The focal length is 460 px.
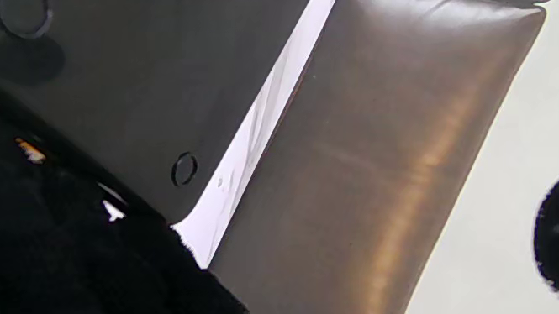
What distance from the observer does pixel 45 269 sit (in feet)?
0.266

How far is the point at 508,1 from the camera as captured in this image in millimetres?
471

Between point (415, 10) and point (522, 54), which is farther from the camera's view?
point (415, 10)

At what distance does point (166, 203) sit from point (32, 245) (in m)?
0.069

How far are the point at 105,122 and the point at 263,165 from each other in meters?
0.356

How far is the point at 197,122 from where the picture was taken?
158mm

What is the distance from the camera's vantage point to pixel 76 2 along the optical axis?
10.8cm

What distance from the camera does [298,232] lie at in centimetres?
43.8

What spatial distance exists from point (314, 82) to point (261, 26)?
1.054 ft

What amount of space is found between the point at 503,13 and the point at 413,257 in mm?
246

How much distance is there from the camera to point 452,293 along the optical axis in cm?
38.7

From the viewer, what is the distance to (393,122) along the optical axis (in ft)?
1.488

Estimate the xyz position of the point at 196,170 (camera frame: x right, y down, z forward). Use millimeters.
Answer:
(-30, 5, 163)

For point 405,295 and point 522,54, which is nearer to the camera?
point 405,295

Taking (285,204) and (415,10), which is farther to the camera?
(415,10)

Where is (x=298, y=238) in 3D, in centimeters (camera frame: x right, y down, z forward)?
(1.6, 7.6, 43.6)

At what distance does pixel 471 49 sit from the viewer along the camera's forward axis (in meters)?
0.462

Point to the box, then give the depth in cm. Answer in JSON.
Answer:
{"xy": [124, 55], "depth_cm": 12.4}
